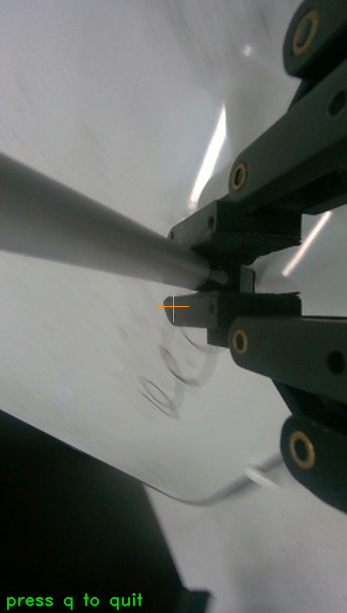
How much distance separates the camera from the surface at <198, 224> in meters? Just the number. 0.082
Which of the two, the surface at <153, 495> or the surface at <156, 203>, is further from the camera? surface at <153, 495>
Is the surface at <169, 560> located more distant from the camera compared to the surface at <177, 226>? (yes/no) yes
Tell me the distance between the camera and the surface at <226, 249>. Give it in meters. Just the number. 0.085
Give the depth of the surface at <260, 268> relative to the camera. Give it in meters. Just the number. 0.098
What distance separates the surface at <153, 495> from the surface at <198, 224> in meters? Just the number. 0.471
